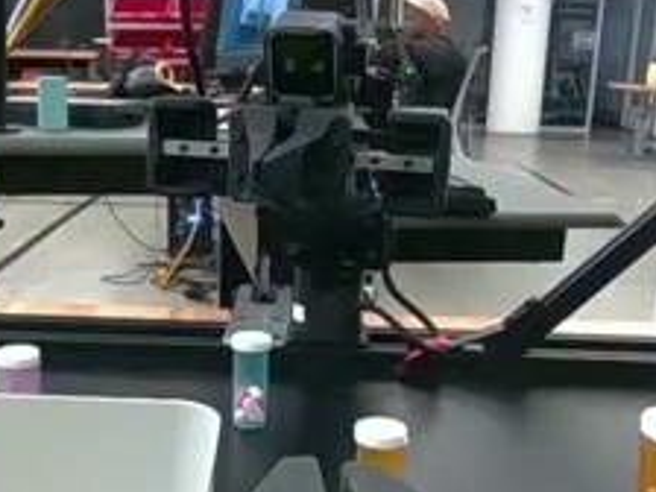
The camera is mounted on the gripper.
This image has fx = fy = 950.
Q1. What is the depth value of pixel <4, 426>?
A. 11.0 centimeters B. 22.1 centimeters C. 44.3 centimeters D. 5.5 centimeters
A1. C.

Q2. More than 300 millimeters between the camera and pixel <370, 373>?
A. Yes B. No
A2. A.

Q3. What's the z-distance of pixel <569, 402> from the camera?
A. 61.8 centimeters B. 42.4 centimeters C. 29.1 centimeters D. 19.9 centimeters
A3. A.

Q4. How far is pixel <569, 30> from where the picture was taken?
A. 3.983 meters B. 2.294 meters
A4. A.

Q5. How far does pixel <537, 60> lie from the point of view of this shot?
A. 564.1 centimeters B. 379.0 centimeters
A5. B.

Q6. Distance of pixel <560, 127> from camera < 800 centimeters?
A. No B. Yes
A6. B.

